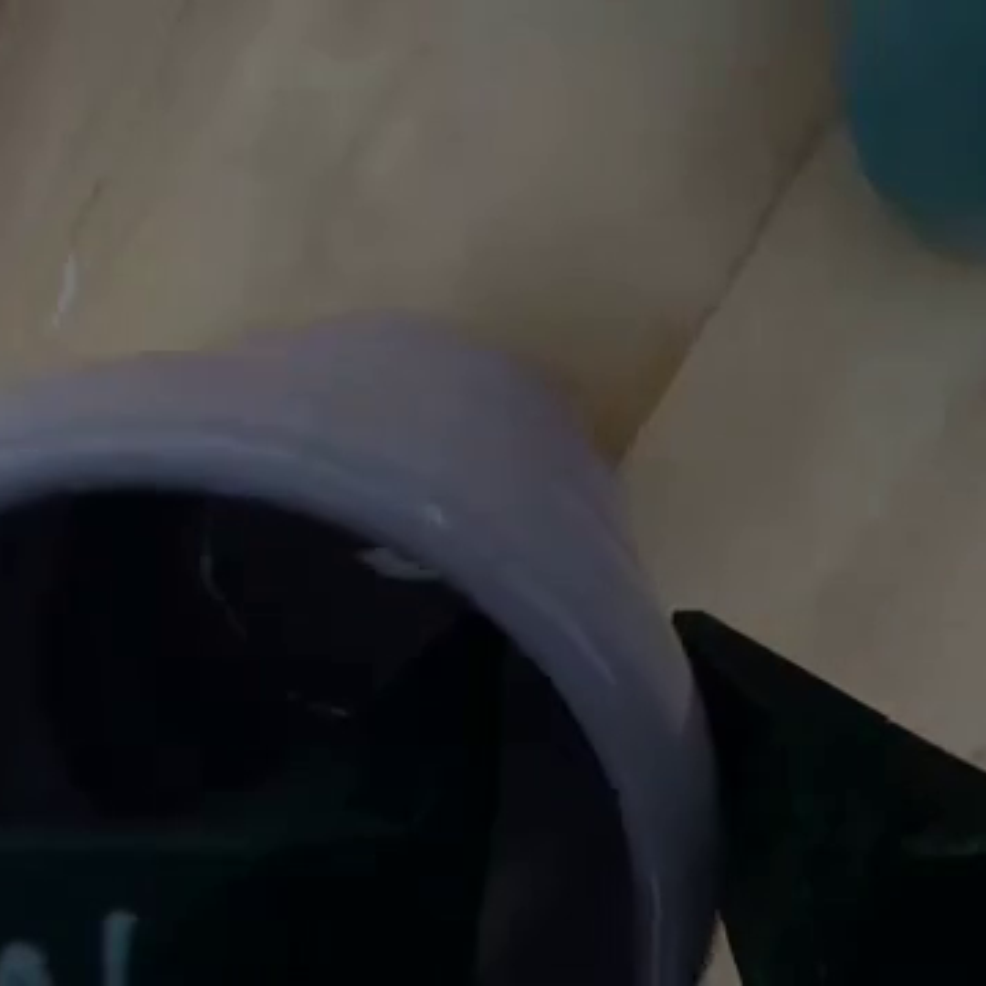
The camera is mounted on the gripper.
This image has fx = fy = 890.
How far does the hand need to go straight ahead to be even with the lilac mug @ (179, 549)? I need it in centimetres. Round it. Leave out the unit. 4
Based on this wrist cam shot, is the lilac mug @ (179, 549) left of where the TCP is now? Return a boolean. true
